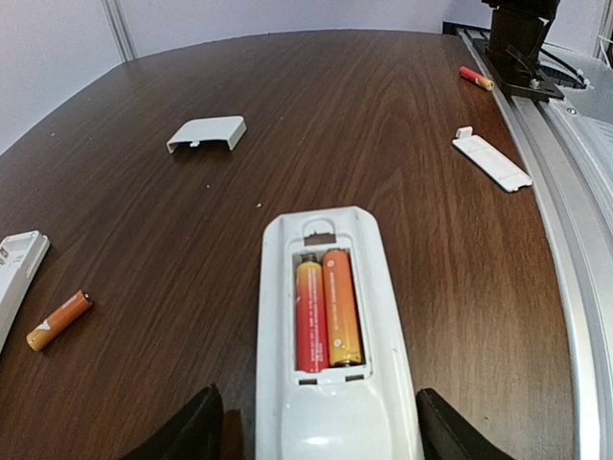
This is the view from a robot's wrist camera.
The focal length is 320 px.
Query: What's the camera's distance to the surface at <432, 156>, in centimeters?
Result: approx. 18.7 cm
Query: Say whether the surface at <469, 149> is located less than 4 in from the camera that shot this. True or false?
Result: false
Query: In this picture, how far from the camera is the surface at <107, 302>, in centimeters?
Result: approx. 13.8 cm
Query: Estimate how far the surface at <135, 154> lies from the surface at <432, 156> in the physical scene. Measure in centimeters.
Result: approx. 23.0 cm
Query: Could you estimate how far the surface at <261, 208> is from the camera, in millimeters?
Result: approx. 171 mm
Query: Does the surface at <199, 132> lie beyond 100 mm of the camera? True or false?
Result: true
